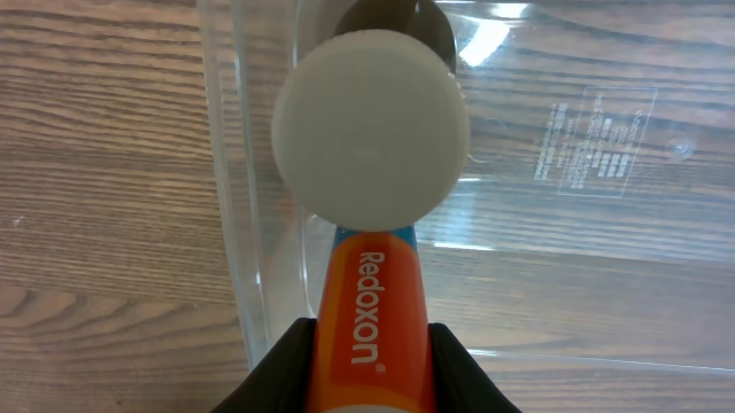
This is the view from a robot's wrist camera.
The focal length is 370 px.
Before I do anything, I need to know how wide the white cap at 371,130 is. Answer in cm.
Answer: I'd say 2.9 cm.
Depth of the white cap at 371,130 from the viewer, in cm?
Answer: Its depth is about 5.4 cm.
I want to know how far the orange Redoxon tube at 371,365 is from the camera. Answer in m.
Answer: Close to 0.068 m.
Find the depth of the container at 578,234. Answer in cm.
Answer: 18.3 cm, roughly.
